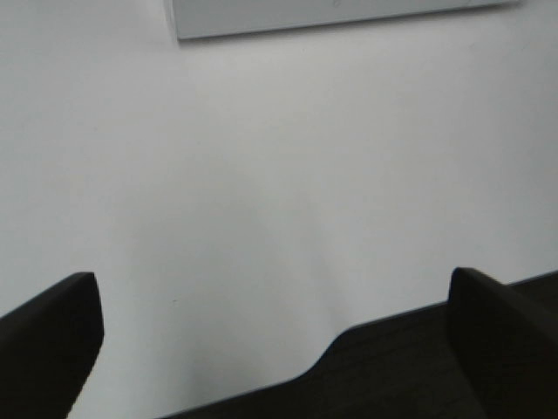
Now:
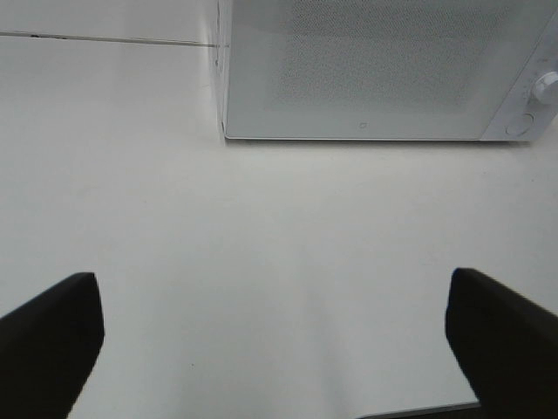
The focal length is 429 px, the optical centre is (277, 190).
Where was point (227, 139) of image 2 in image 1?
[179, 40]
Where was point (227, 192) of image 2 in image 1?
[189, 105]
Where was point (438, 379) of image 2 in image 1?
[432, 278]
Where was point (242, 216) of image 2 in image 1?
[211, 132]
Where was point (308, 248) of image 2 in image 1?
[287, 159]
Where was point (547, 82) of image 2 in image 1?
out of view
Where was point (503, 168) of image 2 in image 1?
[493, 37]
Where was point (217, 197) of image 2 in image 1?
[179, 113]
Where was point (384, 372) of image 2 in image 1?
[378, 278]
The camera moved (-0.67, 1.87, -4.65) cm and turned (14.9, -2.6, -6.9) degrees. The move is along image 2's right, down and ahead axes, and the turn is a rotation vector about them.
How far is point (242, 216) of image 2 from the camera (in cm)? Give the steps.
Match in image 1: (211, 132)
Lens distortion: small
Without the rotation = (211, 132) rotated by (-14.9, 2.6, 6.9) degrees = (232, 238)
Shift in y = 238 − 216 = 22 px
Pixels from centre = 238 − 190 = 48 px
Depth = (focal length × move down − pixels from centre × move ahead) ÷ shift = (429 × 1.87 − 48 × (-4.65)) ÷ 22 = (802.23 − (-223.2)) ÷ 22 = 1025.43 ÷ 22 = 46.6 cm
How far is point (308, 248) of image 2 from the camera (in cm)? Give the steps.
Match in image 1: (287, 159)
Lens distortion: small
Without the rotation = (287, 159) rotated by (-14.9, 2.6, 6.9) degrees = (304, 274)
Shift in y = 274 − 248 = 26 px
Pixels from centre = 274 − 190 = 84 px
Depth = (focal length × move down − pixels from centre × move ahead) ÷ shift = (429 × 1.87 − 84 × (-4.65)) ÷ 26 = (802.23 − (-390.6)) ÷ 26 = 1192.83 ÷ 26 = 45.9 cm
